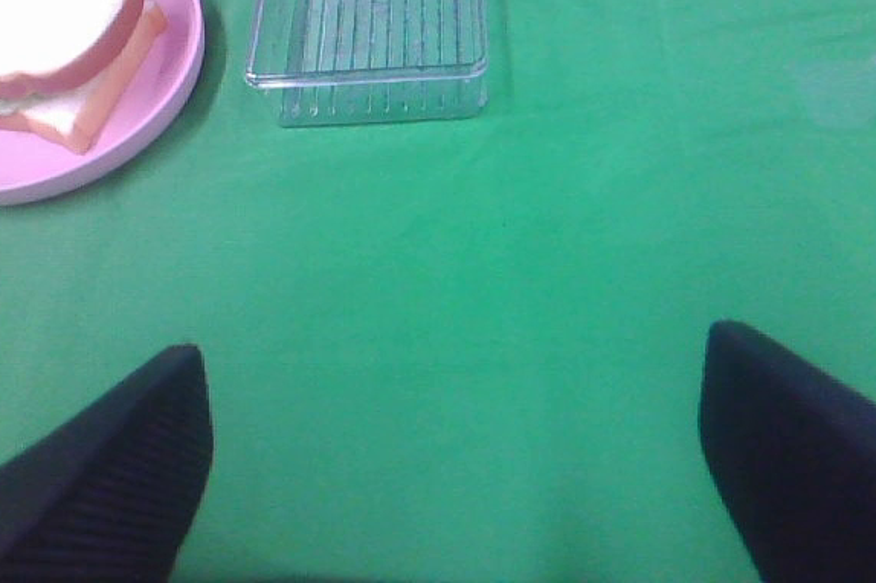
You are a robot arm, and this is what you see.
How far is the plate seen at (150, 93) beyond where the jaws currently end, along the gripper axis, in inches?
About 13.4in.
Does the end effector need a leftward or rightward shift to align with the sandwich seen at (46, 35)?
Left, I think.
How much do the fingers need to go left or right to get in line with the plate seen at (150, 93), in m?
Probably 0.163m to the left.
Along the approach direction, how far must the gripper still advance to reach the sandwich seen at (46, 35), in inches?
Close to 13.1in.
